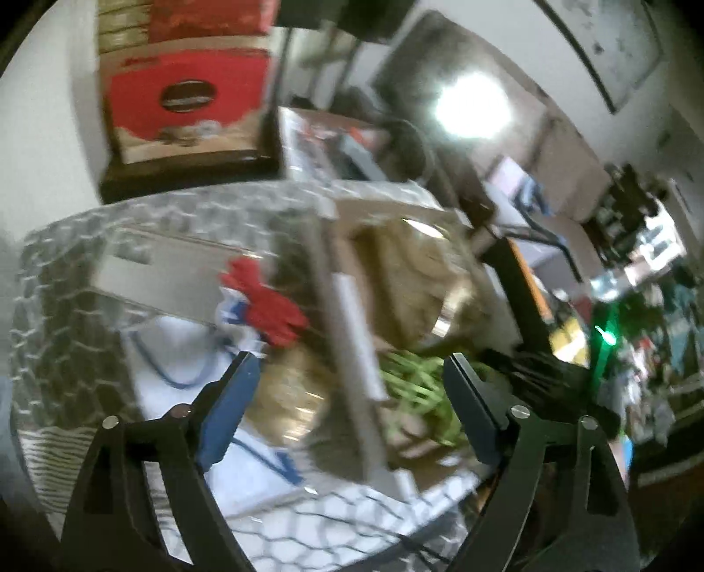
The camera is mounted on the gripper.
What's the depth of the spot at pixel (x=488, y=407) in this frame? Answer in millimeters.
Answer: The camera is 74 mm from the spot at pixel (x=488, y=407).
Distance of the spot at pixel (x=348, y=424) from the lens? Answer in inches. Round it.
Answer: Approximately 8 in.
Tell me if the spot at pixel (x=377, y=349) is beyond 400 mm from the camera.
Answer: No
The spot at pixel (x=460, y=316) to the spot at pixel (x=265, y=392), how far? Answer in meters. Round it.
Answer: Around 0.17 m.
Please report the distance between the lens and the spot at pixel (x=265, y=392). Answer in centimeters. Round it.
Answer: About 18 cm from the camera.
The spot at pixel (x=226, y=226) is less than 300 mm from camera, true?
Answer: Yes
